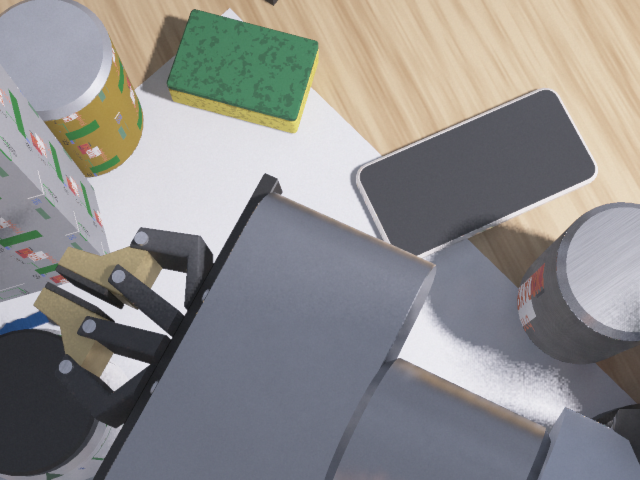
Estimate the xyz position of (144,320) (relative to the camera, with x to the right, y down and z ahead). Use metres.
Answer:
(-0.109, 0.050, 0.606)

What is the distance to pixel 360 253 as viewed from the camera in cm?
31.9

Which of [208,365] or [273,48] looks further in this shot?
[273,48]

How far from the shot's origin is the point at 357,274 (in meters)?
0.317

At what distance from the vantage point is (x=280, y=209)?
328 mm

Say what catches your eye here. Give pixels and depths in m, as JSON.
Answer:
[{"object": "sponge", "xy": [243, 71], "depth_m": 0.616}]

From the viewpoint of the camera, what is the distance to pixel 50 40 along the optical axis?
53.2 centimetres

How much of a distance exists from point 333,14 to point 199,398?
0.406 meters

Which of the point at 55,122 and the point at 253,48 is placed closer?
the point at 55,122

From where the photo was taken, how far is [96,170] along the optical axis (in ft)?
2.013

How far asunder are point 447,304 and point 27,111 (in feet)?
0.918

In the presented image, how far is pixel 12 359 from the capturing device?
0.500 meters

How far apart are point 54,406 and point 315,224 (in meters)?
0.233

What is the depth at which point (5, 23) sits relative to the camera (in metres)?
0.534

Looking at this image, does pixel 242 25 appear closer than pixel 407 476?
No

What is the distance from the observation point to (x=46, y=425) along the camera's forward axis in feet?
1.615

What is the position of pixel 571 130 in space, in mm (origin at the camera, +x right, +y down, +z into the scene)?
(162, -71, 629)

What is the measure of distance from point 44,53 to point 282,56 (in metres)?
0.155
